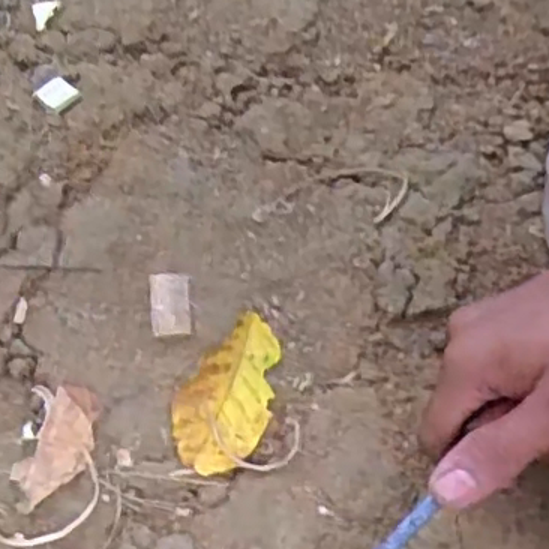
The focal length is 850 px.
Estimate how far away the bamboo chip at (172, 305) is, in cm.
44.8
